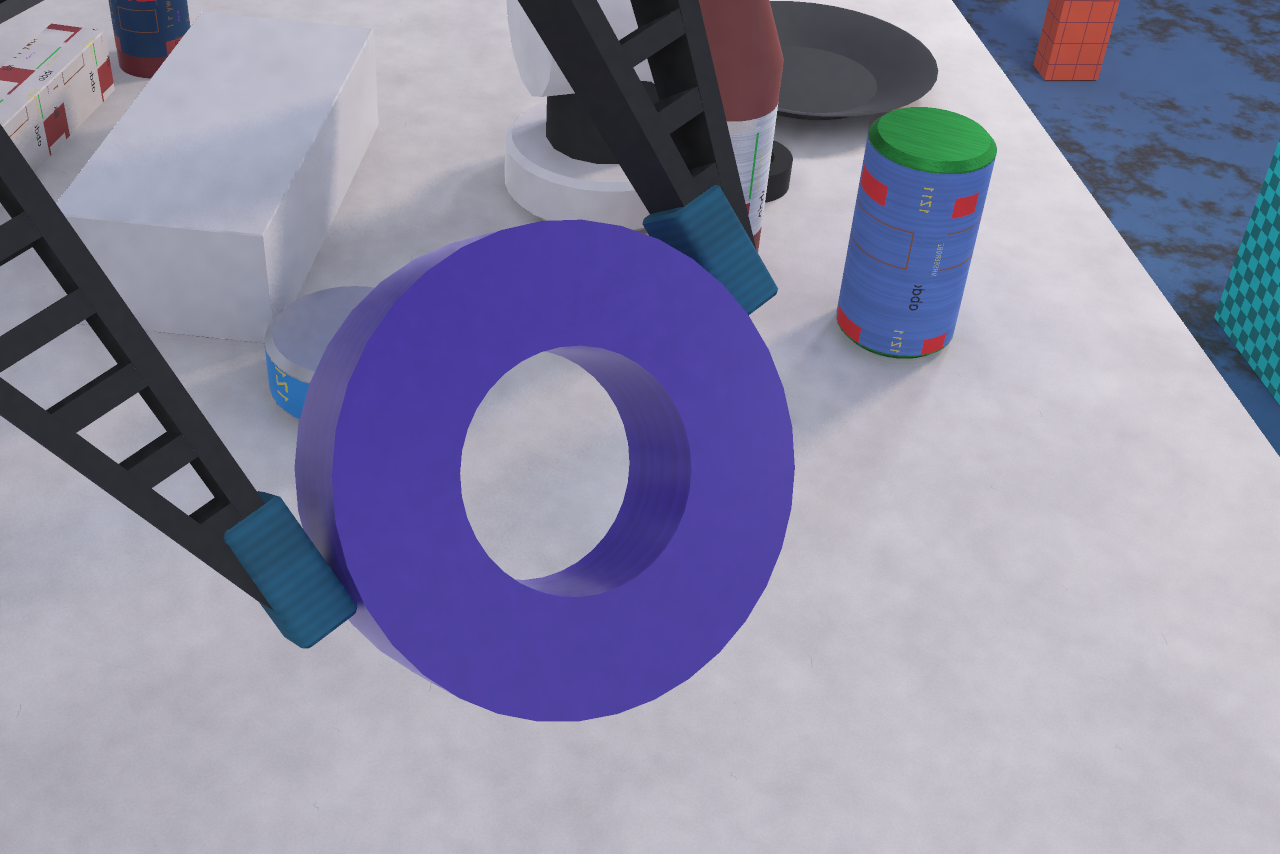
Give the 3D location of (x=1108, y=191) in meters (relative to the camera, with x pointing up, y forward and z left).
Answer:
(0.362, 2.333, -0.721)

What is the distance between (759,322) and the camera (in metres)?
0.849

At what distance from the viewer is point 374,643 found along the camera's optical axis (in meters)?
0.199

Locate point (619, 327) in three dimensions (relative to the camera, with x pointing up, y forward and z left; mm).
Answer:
(13, 195, 3)

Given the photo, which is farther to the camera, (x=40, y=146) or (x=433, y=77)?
(x=433, y=77)

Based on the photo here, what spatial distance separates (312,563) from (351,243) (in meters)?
0.725

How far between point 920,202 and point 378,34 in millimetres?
505

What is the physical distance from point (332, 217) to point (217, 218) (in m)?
0.134

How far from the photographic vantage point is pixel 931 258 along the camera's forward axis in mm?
785

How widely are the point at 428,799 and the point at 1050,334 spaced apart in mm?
461

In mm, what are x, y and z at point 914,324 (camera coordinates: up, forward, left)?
(55, 811, -147)

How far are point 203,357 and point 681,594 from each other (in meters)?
0.638

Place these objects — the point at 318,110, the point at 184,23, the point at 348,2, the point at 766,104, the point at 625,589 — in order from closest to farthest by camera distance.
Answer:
the point at 625,589 → the point at 766,104 → the point at 318,110 → the point at 184,23 → the point at 348,2

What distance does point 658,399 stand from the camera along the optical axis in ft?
0.662

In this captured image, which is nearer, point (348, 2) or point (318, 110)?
point (318, 110)

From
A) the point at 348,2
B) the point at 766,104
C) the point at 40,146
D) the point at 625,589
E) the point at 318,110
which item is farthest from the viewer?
the point at 348,2

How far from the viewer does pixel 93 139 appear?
37.77 inches

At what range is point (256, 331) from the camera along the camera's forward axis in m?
0.798

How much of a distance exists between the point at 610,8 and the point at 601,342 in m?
0.678

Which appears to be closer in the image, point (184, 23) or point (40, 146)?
point (40, 146)

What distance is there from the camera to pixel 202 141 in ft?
2.723

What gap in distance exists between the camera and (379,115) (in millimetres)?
1008

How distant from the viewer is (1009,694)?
0.645 meters
